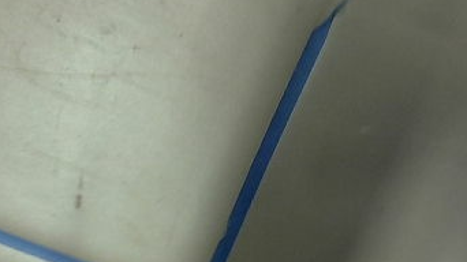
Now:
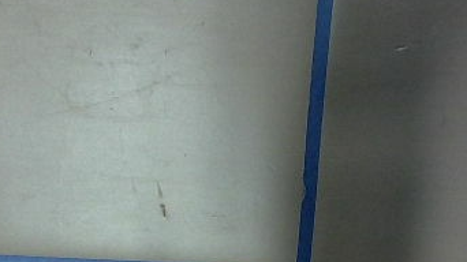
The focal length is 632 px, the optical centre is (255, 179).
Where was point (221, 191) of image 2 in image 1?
[143, 203]
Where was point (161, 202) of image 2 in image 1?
[79, 193]
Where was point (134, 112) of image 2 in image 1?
[82, 95]
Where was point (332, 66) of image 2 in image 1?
[294, 121]
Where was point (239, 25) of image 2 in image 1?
[218, 49]
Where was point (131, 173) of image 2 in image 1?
[58, 155]
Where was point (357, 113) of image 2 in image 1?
[301, 175]
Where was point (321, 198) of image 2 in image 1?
[239, 243]
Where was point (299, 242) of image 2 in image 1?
out of view
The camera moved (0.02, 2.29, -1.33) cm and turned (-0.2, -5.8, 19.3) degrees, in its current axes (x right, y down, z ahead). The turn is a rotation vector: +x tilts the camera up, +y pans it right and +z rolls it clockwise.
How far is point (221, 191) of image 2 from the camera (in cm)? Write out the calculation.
Match in image 1: (143, 203)
Lens distortion: small
Without the rotation = (143, 203) rotated by (0.2, 5.8, -19.3) degrees = (220, 225)
Disparity in y = 225 - 191 = 34 px
Pixels from centre = 225 - 179 = 46 px
Depth = (focal length · move down - pixels from centre · move ahead) / disparity = (632 · 2.29 - 46 · (-1.33)) / 34 = (1447.28 - (-61.18)) / 34 = 1508.46 / 34 = 44.4 cm
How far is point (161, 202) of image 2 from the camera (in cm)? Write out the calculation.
Match in image 1: (79, 193)
Lens distortion: small
Without the rotation = (79, 193) rotated by (0.2, 5.8, -19.3) degrees = (159, 236)
Disparity in y = 236 - 202 = 34 px
Pixels from centre = 236 - 179 = 57 px
Depth = (focal length · move down - pixels from centre · move ahead) / disparity = (632 · 2.29 - 57 · (-1.33)) / 34 = (1447.28 - (-75.81)) / 34 = 1523.09 / 34 = 44.8 cm
